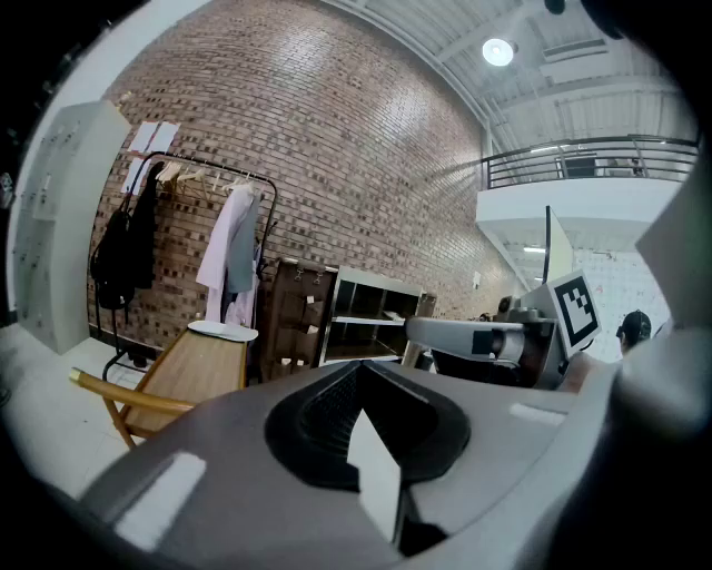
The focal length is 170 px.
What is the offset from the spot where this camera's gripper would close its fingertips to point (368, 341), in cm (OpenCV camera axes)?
(10.3, 51.0, 144.3)

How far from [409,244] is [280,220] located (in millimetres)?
1384

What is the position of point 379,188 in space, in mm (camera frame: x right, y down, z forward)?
(233, -962, 1585)

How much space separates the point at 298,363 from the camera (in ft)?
2.910

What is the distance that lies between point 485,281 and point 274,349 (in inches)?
157.29

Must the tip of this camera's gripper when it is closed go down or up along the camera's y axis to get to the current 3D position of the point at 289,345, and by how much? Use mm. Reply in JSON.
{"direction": "down", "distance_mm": 303}

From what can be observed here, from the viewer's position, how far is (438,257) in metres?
2.178

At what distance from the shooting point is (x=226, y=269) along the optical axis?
0.740 meters

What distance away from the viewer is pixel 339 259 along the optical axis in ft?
4.920

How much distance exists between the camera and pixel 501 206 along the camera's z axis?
2222 millimetres

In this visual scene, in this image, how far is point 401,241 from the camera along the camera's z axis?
1.810 m

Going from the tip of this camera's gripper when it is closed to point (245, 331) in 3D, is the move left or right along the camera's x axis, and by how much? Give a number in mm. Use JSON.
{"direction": "left", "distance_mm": 520}

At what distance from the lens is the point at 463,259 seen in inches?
99.20

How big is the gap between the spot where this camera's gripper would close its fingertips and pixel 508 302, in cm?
17.2

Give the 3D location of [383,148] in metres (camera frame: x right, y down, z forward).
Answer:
(0.283, -1.452, 1.530)

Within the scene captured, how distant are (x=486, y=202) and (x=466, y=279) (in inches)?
58.97

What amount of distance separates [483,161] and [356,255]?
3.672 m

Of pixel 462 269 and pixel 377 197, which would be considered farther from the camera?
pixel 462 269

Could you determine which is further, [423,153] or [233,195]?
[423,153]

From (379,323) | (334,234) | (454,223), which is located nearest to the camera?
(379,323)

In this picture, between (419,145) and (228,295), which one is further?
(419,145)

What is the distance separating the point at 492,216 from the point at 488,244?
90.3 cm

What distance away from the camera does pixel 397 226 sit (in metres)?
1.761

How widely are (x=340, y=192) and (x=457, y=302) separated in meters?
2.499

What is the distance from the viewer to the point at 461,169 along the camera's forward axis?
2.267 m

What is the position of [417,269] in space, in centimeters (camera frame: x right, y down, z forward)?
(74.6, -15.4, 200.0)

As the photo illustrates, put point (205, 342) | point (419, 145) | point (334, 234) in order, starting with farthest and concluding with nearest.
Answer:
point (419, 145) > point (334, 234) > point (205, 342)
